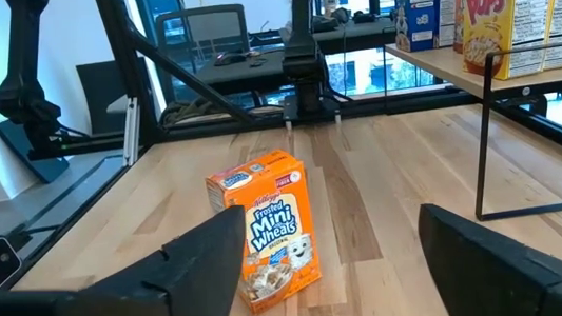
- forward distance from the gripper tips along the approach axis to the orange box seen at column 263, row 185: 5.9 inches
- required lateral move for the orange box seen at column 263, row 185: left
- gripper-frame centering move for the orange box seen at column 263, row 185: left by 1.7 inches and down by 2.3 inches
